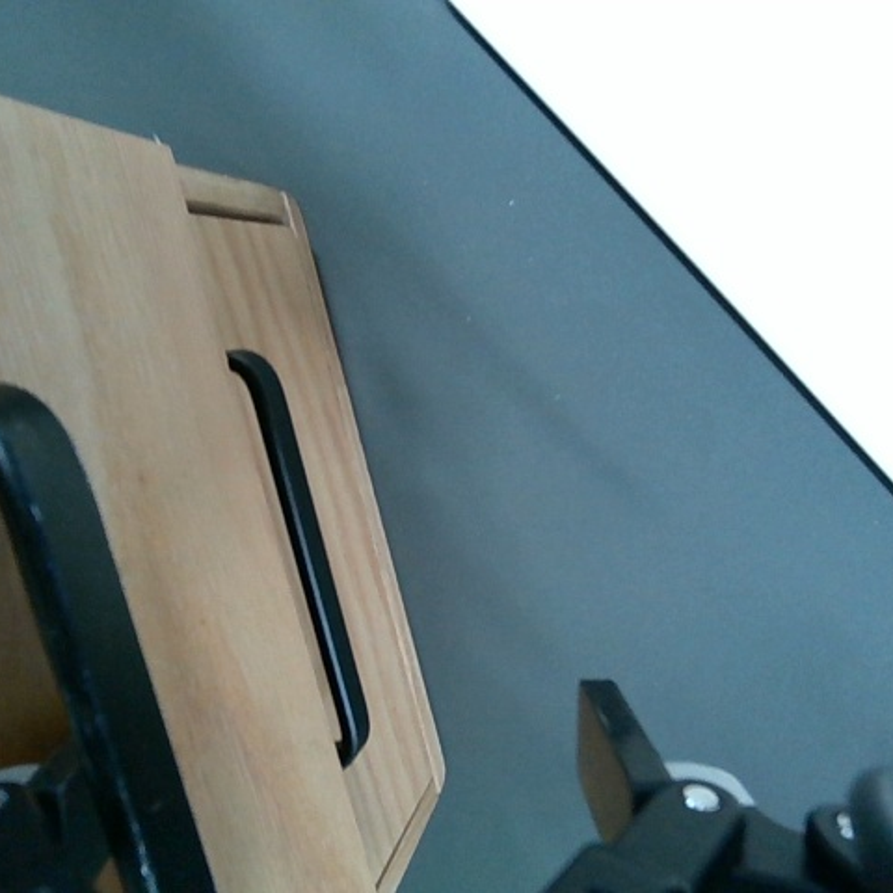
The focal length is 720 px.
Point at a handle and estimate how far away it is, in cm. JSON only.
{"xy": [257, 373], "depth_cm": 26.3}
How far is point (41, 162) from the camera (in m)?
0.175
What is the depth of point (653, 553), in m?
0.355
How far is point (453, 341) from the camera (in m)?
0.367
